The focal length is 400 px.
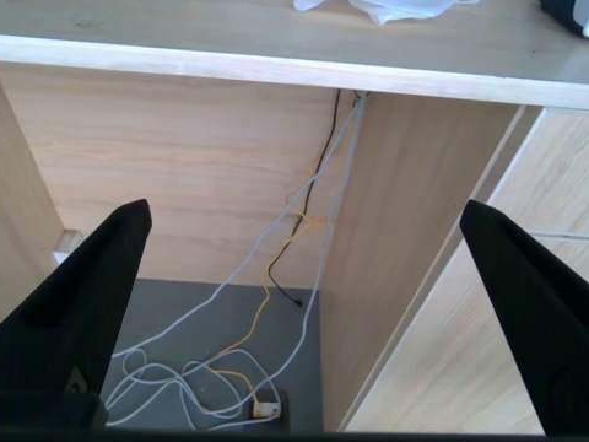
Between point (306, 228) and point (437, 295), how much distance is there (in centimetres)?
61.6

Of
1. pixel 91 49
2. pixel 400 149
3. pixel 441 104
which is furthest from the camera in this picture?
pixel 400 149

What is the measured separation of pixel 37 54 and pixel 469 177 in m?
0.350

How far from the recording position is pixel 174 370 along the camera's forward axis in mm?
1051

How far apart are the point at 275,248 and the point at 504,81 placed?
87.8 cm

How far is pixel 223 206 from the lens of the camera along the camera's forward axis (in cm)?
101.0

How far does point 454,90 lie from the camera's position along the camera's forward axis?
0.273 m

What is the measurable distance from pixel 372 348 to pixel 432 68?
0.478 m

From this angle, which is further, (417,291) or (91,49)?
(417,291)

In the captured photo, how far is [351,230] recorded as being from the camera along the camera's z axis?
0.840m

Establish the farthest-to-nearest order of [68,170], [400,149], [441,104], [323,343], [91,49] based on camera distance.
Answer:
[323,343] → [68,170] → [400,149] → [441,104] → [91,49]

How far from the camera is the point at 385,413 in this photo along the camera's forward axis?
70.3 centimetres

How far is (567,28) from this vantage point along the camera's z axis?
352 millimetres

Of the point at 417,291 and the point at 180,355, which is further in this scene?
the point at 180,355

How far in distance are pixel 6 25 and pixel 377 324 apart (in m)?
0.555

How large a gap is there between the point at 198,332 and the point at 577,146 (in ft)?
3.309

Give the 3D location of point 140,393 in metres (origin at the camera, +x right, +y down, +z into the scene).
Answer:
(-0.387, 0.436, 1.009)

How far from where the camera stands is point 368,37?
30.0 centimetres

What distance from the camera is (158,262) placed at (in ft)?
3.834

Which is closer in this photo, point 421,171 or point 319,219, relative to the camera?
point 421,171

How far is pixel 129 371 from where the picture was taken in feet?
3.420

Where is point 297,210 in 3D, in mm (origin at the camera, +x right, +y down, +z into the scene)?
(9, -23, 1006)

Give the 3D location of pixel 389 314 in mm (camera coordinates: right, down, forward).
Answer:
(133, 132, 570)
